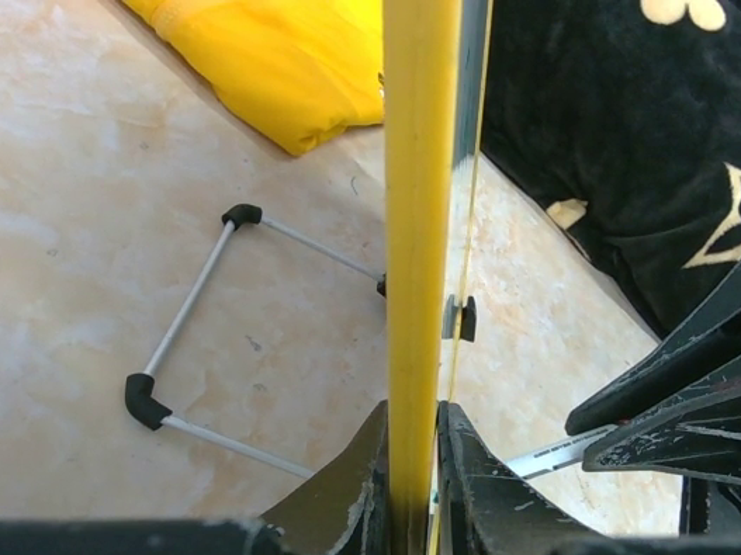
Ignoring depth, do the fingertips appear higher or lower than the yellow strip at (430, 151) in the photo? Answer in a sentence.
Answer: In the photo, the fingertips appear lower than the yellow strip at (430, 151).
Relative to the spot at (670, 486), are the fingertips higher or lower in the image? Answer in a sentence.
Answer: The fingertips are higher in the image.
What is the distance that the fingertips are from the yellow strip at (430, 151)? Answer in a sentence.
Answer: The distance separating the yellow strip at (430, 151) from the fingertips is 92 millimeters.
